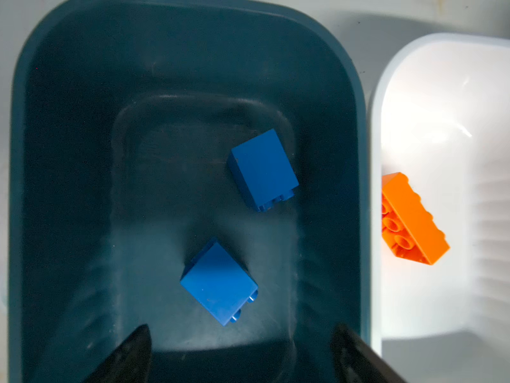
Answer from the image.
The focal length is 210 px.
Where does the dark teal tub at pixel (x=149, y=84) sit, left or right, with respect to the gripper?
left

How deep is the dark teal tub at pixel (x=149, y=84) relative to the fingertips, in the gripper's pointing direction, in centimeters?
10.4

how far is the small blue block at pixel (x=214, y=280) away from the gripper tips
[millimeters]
41

